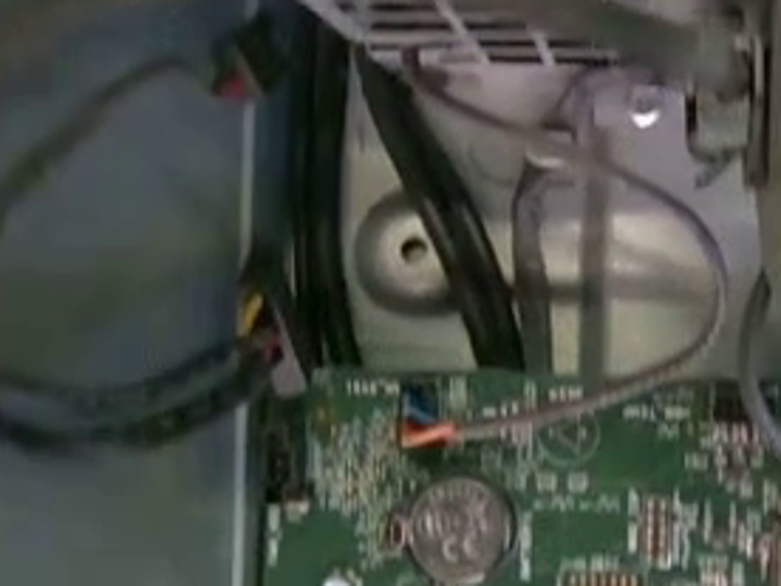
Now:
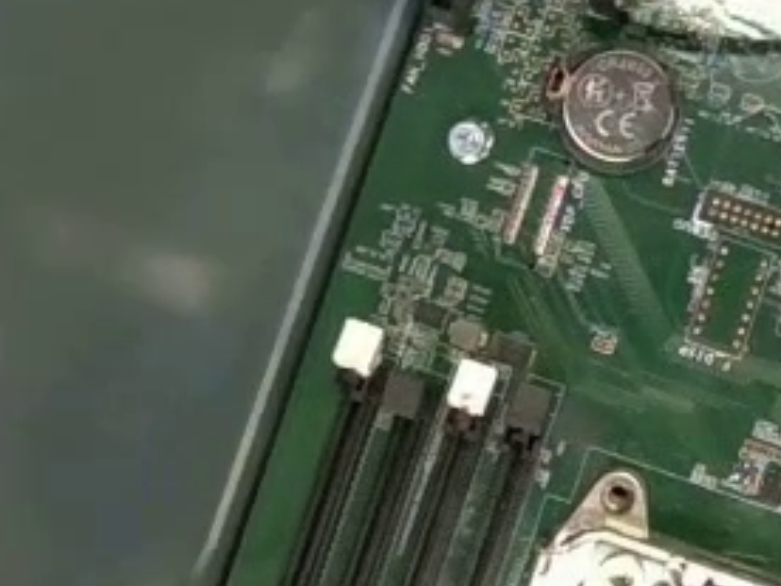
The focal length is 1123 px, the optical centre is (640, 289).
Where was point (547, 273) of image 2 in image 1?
out of view
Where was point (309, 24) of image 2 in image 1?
out of view
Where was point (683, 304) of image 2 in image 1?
out of view
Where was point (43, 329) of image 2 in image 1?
out of view
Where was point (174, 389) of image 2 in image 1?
out of view
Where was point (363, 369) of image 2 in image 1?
out of view
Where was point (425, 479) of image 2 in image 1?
out of view
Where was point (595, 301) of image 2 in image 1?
out of view
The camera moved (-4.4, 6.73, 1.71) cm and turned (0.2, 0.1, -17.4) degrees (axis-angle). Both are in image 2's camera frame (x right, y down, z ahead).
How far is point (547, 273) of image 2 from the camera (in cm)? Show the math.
Same point in image 1: out of view, so can't triangulate
Estimated depth ~ 20.4 cm
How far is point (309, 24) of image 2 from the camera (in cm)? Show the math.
Same point in image 1: out of view, so can't triangulate
Estimated depth ~ 16.4 cm
